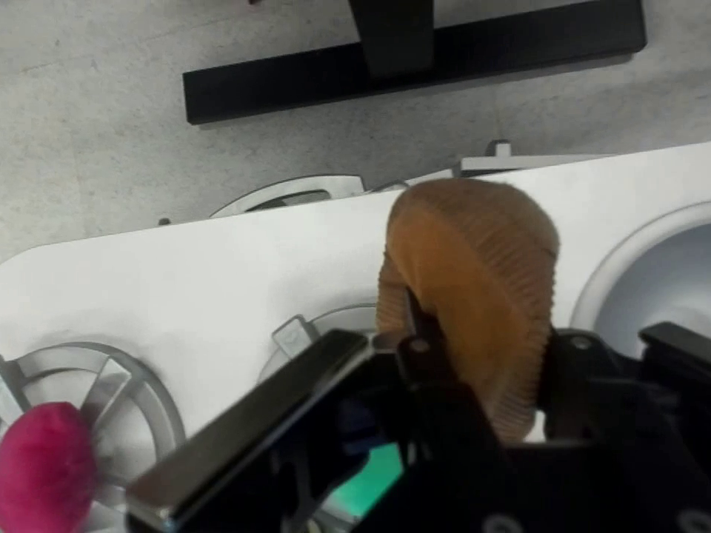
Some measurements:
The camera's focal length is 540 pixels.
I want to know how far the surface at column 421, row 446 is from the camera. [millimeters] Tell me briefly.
97 millimetres from the camera.
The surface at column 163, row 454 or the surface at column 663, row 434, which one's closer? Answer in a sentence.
The nearer one is the surface at column 663, row 434.
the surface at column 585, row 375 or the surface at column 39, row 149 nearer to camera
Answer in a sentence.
The surface at column 585, row 375 sits closer.
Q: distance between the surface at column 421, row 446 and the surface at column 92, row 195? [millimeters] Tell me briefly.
Around 832 millimetres, point to point.
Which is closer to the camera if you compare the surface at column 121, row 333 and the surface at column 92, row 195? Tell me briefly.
Closer: the surface at column 121, row 333
